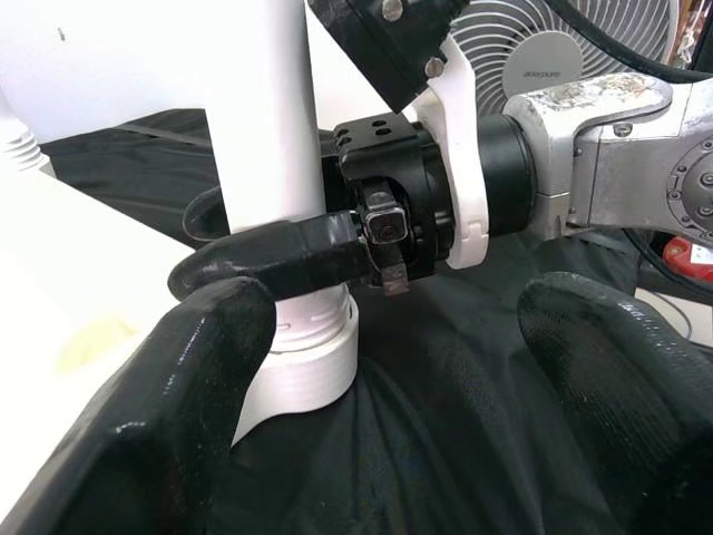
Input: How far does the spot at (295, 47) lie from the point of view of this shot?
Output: approx. 0.130 m
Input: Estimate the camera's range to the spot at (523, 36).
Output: approx. 0.400 m
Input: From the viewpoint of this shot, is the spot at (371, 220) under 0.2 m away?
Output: yes
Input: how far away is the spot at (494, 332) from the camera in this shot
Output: approx. 0.234 m
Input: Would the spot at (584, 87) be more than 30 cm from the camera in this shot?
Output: no
